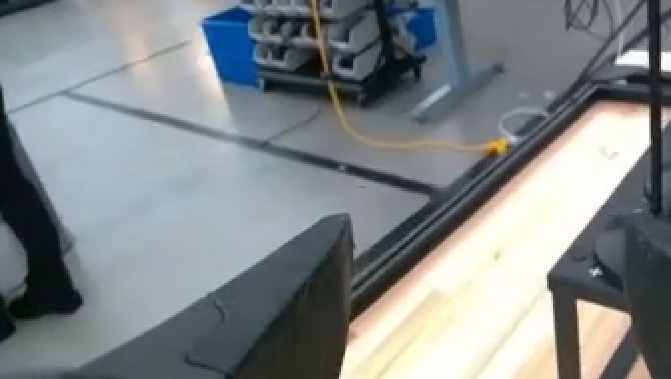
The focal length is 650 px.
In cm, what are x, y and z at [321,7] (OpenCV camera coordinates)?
(-6.3, -91.0, 321.9)

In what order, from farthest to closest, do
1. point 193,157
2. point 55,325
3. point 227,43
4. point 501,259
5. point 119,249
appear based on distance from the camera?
point 227,43 > point 193,157 > point 119,249 > point 55,325 > point 501,259

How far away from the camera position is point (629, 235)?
0.100 meters

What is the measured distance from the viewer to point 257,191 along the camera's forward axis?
282.9cm

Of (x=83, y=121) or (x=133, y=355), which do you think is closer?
(x=133, y=355)

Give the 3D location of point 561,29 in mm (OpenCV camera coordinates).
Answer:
(1385, -980, 3763)

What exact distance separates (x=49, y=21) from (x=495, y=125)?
4.422 m

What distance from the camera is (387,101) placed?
11.180 ft

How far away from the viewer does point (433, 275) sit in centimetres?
60.9

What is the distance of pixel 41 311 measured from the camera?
2.346 metres

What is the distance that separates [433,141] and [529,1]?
2063mm

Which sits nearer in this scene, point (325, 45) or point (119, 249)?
point (119, 249)

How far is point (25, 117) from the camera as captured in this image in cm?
433.6

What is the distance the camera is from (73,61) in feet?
16.318

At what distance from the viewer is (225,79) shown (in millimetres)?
4276

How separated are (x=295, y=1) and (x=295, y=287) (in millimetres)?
3464

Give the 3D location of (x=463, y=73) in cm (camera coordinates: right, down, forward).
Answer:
(65.5, -59.2, 322.0)

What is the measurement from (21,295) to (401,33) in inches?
85.49

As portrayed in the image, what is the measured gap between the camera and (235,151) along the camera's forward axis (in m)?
3.243

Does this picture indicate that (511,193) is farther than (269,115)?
No

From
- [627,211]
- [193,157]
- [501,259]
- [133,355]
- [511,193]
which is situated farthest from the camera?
[193,157]

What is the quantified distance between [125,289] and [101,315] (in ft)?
0.452

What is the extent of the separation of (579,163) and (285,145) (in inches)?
100.13
